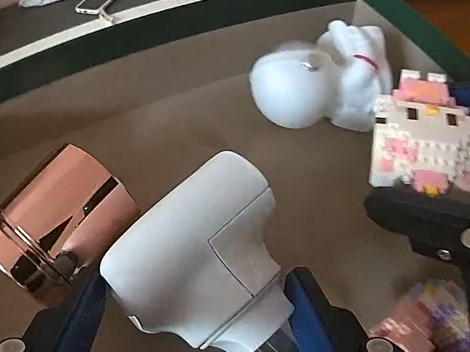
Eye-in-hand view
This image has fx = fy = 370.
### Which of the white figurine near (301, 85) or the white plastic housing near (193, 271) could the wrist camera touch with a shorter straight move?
the white plastic housing

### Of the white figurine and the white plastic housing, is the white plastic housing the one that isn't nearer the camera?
no

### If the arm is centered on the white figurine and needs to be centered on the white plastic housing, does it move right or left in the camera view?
left

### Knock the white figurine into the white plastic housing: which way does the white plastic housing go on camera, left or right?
left

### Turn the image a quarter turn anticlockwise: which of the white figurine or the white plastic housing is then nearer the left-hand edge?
the white figurine

